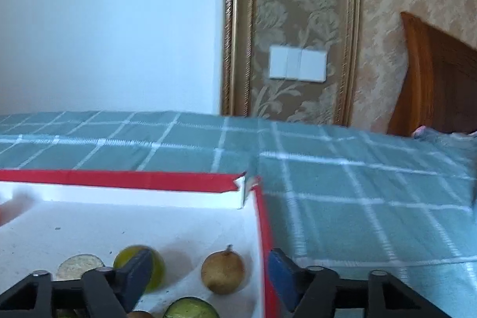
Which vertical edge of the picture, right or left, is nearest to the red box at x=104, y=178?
left
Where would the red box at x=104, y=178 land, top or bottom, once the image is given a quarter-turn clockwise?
top
